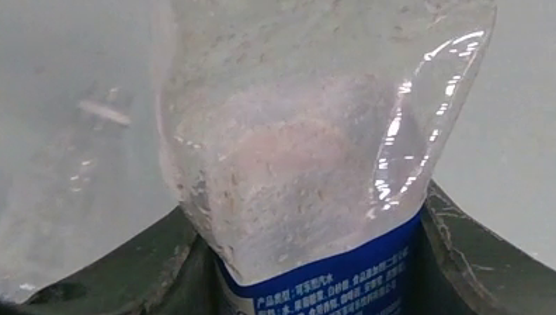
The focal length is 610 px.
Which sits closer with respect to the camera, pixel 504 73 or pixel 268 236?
pixel 268 236

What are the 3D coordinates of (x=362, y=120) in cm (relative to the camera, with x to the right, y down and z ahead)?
(1.3, -0.6, 9.4)

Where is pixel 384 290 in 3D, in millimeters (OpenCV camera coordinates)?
(19, 23, 107)

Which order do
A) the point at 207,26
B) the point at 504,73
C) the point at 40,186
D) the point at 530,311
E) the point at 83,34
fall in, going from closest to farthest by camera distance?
the point at 530,311 < the point at 207,26 < the point at 504,73 < the point at 40,186 < the point at 83,34

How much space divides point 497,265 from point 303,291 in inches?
1.22

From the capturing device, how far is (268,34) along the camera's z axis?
0.292 ft

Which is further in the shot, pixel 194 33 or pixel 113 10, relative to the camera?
pixel 113 10

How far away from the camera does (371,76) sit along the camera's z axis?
3.67 inches

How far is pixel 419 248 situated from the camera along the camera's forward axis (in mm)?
102

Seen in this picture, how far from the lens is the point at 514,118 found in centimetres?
28.5

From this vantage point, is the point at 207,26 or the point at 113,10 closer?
the point at 207,26

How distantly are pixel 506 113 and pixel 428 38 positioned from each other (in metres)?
0.210

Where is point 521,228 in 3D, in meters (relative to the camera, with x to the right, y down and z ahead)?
(0.116, 0.034, 0.282)

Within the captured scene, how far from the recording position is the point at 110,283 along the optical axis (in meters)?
0.081

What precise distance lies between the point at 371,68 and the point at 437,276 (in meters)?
0.033

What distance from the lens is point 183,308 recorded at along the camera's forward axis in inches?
3.02

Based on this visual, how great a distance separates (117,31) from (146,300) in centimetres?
36.3

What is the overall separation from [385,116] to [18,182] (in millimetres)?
330

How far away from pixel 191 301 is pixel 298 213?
0.070 ft

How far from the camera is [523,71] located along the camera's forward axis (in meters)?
0.283

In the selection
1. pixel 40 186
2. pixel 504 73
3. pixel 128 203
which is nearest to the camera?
pixel 504 73

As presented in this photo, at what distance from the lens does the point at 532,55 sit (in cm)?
28.1

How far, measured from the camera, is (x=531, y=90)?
281 mm
